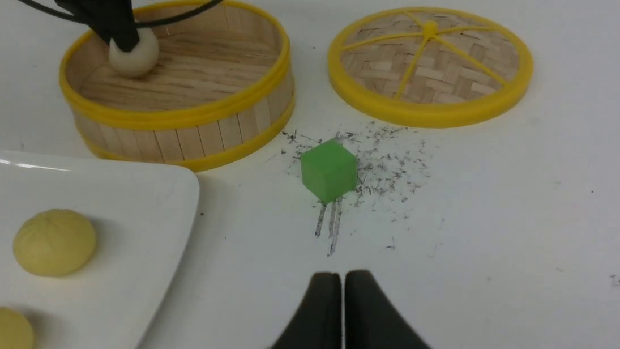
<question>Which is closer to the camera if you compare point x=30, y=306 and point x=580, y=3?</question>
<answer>point x=30, y=306</answer>
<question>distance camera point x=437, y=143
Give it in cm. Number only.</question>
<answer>48.7</answer>
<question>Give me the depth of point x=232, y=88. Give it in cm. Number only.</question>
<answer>52.1</answer>
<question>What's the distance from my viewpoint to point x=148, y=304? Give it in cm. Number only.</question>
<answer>36.3</answer>
